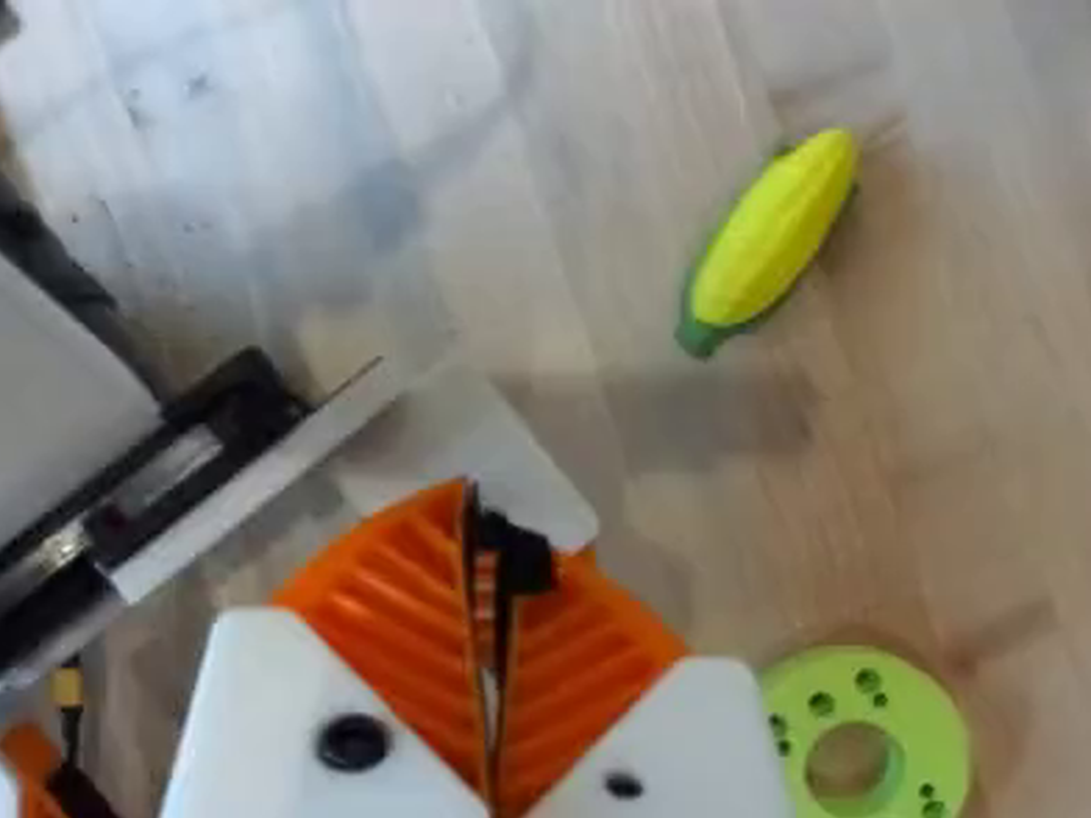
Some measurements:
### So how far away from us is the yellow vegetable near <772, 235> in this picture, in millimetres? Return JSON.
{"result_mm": 351}

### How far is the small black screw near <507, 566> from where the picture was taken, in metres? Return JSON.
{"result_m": 0.181}

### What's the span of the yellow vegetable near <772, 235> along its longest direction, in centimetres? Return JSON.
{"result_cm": 9.4}

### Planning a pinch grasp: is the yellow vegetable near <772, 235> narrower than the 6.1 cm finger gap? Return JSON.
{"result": true}

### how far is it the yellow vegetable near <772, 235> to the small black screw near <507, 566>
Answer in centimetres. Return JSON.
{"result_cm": 22.0}

